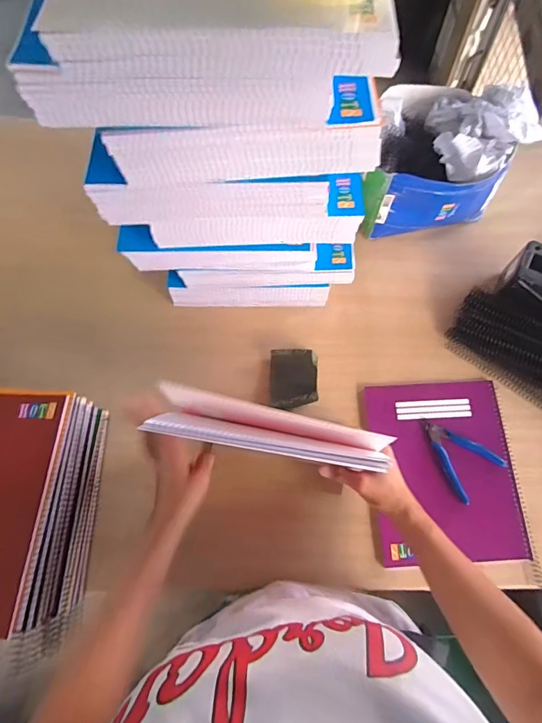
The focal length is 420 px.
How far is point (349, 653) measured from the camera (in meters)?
0.242

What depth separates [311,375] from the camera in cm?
62.7

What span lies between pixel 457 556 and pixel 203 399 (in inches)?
12.92

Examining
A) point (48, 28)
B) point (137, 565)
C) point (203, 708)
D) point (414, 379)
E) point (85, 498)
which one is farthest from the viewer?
point (414, 379)

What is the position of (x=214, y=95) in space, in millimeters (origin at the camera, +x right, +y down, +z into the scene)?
(-45, -216, 338)

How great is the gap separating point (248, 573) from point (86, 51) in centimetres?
60.3

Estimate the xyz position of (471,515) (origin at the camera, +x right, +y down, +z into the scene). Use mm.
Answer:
(279, 212, 564)

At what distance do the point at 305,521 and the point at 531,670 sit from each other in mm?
300

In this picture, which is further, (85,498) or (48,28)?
(85,498)

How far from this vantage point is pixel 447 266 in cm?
69.4

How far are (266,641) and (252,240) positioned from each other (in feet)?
1.396

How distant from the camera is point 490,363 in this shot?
652 mm

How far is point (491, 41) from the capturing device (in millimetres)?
1680

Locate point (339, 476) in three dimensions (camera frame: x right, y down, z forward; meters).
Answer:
(0.087, 0.143, 0.519)

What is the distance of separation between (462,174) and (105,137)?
1.665 ft

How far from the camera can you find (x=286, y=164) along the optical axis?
1.336ft

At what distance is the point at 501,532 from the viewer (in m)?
0.557

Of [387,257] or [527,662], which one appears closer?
[527,662]

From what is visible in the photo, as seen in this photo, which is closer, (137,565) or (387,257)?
(137,565)

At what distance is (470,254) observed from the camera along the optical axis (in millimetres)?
699

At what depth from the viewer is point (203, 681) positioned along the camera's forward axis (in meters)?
0.238

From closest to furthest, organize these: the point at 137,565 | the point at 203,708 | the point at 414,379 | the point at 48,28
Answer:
the point at 203,708 → the point at 48,28 → the point at 137,565 → the point at 414,379

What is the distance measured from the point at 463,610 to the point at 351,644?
0.769 feet
